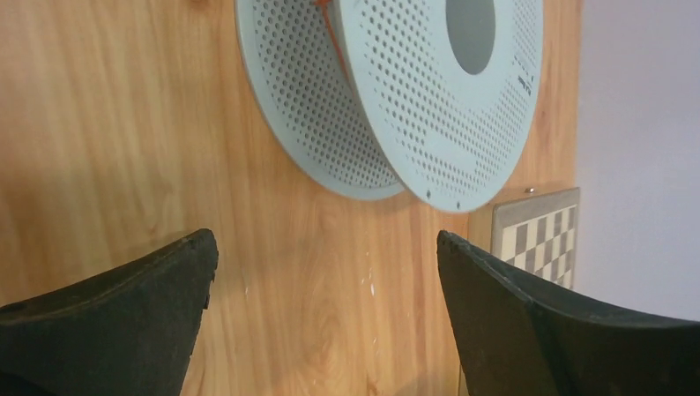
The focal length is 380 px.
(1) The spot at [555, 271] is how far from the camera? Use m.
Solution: 0.485
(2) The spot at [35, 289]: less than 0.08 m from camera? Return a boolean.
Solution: False
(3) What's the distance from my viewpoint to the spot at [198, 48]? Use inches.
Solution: 6.2
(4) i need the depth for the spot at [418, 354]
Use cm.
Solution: 31.1
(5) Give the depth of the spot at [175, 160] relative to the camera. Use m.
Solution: 0.154
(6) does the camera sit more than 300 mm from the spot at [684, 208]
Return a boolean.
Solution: True
